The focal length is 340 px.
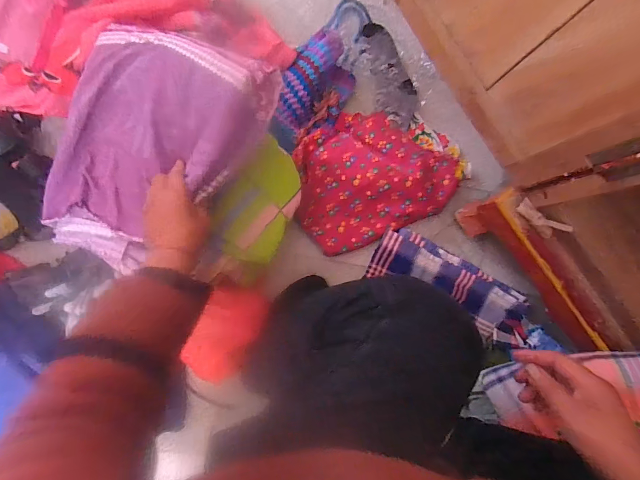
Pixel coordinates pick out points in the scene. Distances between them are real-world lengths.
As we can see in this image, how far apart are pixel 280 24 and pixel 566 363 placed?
0.744 metres

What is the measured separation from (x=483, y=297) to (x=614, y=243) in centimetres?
25.0

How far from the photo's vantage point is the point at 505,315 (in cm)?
70.2

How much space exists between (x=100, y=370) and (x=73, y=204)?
32.1 centimetres

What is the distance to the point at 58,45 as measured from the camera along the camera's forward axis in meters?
0.537

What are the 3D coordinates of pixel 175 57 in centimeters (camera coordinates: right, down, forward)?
(-19.3, -24.5, 45.6)

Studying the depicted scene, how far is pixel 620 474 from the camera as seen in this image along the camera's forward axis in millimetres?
303

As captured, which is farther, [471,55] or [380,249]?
[380,249]

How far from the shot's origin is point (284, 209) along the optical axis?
1.834ft

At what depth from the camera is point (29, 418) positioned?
0.255 m

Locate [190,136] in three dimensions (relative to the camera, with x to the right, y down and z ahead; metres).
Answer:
(-0.179, -0.143, 0.470)

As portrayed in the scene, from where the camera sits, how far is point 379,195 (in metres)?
0.668

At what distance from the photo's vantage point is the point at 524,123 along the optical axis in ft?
1.647

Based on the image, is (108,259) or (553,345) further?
(553,345)

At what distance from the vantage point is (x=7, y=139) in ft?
1.952

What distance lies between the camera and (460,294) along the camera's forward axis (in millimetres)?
710

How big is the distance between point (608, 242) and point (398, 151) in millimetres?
377

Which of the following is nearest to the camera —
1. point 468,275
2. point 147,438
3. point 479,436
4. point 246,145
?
point 147,438

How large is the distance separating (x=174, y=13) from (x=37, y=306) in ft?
1.772

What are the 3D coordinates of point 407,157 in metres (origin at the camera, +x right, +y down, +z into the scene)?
(0.175, -0.165, 0.681)

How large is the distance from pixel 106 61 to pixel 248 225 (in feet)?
1.007

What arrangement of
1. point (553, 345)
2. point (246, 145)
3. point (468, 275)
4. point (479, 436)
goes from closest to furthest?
point (246, 145) < point (479, 436) < point (553, 345) < point (468, 275)

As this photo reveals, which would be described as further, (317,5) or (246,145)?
(317,5)
